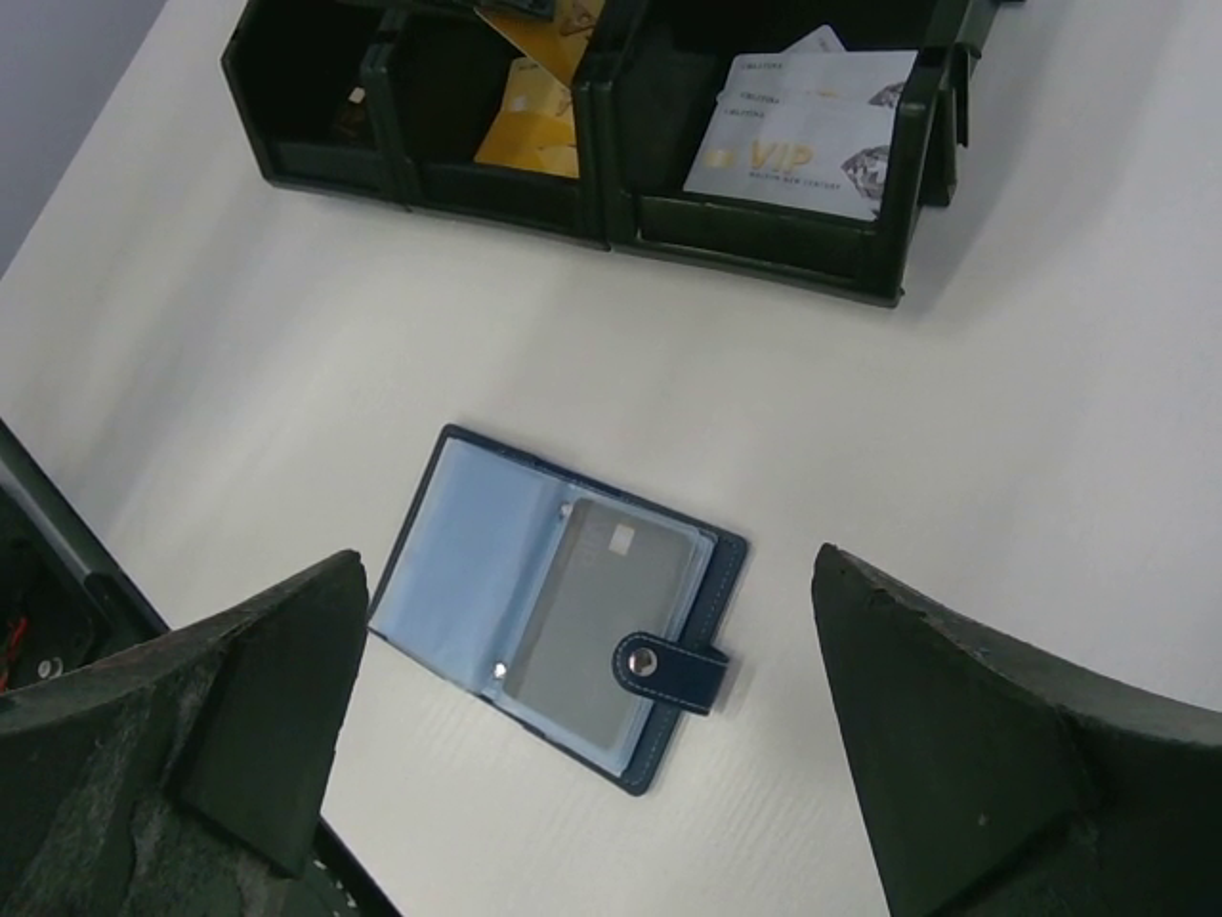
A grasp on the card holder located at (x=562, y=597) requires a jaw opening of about 10 centimetres.
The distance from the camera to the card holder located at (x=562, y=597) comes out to 30 centimetres.
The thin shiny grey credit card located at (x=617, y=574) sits 30 centimetres from the camera.
